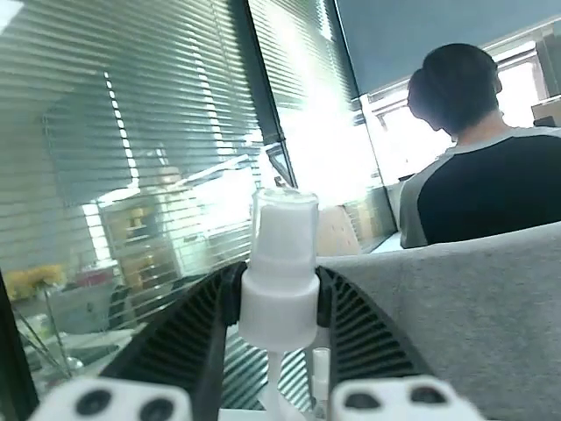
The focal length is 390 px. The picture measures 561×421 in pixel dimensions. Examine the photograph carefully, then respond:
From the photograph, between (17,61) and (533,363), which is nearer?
(533,363)

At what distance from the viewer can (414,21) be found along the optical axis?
1991mm

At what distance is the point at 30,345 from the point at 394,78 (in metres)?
1.94

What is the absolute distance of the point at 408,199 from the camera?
856 mm

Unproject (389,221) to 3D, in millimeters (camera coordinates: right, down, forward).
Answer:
(534, 56, 2098)

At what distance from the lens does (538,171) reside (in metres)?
0.73

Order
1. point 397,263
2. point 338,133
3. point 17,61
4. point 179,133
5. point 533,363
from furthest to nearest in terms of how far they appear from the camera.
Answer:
point 338,133
point 179,133
point 17,61
point 397,263
point 533,363

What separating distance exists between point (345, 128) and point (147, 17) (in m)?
1.06

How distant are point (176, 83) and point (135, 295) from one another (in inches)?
22.00

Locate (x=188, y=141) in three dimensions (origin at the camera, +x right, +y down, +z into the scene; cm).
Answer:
(-26.7, -18.3, 104.3)

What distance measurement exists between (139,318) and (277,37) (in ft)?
3.80

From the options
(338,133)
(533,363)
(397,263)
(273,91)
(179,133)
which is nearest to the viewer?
(533,363)

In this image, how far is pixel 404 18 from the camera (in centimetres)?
200.8

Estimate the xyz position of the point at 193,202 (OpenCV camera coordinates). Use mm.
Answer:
(-247, -23, 1017)

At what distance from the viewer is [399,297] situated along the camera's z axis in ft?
1.58

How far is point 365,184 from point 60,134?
4.672 feet

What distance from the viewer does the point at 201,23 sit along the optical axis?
3.882 ft

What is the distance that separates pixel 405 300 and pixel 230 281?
1.296ft

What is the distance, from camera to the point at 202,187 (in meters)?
1.05

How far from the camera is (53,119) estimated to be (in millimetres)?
775

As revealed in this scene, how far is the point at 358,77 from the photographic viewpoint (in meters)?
2.14

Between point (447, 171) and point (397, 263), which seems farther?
point (447, 171)

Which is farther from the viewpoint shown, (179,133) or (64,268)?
(179,133)
